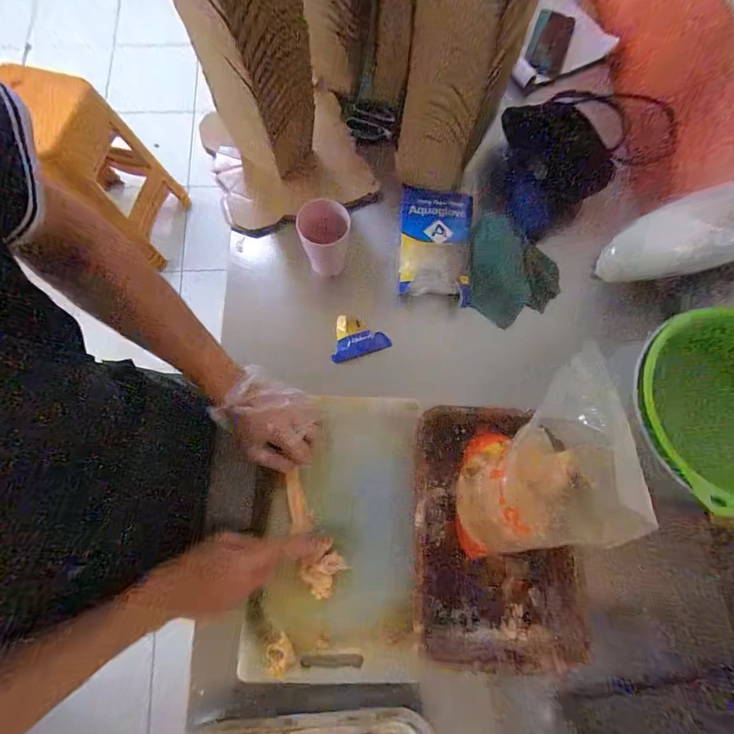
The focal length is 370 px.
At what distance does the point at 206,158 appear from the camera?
1653 mm

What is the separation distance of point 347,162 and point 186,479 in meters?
0.599

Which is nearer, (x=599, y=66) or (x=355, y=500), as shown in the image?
(x=355, y=500)

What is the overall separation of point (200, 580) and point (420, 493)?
279 millimetres

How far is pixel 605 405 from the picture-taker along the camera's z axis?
0.432 metres

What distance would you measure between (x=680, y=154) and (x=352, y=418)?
70.4 centimetres

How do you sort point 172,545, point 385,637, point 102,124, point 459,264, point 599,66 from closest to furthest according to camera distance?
point 172,545 → point 385,637 → point 459,264 → point 599,66 → point 102,124

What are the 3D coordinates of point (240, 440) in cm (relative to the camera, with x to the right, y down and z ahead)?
(-15.9, 9.3, 45.8)

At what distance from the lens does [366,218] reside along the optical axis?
0.630m

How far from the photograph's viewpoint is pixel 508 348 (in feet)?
2.460

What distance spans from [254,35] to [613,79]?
76.8 centimetres

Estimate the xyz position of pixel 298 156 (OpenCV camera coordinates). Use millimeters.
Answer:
(-111, -343, 595)

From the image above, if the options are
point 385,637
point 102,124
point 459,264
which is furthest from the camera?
point 102,124

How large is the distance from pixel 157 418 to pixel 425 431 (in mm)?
329

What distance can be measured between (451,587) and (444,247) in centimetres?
48.1

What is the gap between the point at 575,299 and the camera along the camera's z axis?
63.2 cm

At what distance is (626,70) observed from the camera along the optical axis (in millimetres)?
726

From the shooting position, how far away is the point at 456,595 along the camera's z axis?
1.561 ft

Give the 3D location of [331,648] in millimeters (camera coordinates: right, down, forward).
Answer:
(-43, 347, 451)

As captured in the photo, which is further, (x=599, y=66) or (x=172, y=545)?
(x=599, y=66)

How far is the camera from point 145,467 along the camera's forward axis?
0.413 m

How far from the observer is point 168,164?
1639mm

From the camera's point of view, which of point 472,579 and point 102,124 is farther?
point 102,124
